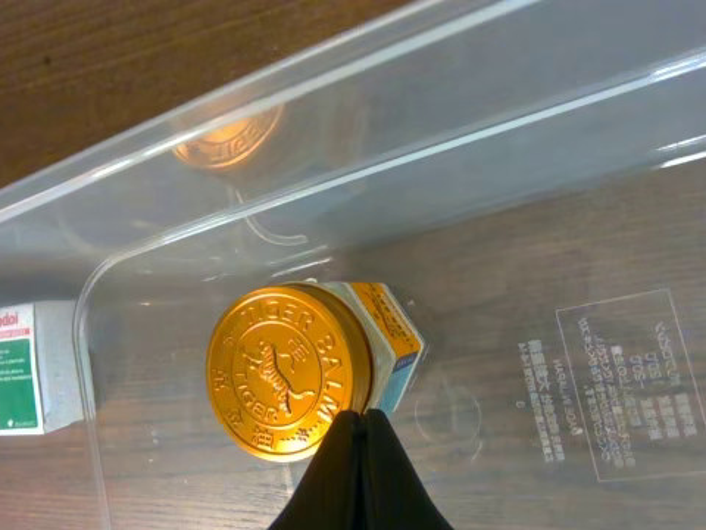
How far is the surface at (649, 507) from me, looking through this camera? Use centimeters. about 12.8 cm
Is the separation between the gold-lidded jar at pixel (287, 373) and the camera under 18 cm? yes
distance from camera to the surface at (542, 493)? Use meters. about 0.139 m
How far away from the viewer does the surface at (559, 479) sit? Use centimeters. about 13.7 cm
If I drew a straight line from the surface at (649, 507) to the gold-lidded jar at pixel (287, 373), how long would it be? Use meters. about 0.108 m
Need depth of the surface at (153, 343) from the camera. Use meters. about 0.194 m
